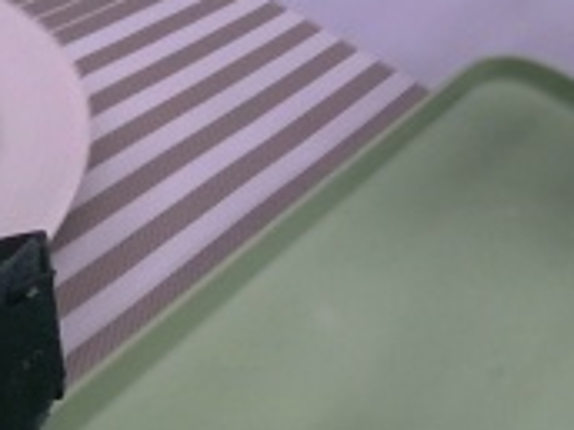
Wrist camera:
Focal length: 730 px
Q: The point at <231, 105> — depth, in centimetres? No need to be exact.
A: 32 cm.
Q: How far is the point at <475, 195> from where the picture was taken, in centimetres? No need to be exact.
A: 29 cm.
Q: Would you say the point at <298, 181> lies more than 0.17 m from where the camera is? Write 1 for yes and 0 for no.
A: 1
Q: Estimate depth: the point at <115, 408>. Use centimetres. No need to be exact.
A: 21 cm.
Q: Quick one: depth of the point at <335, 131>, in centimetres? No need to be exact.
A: 32 cm.
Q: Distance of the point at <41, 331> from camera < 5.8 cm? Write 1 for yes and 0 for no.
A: 0
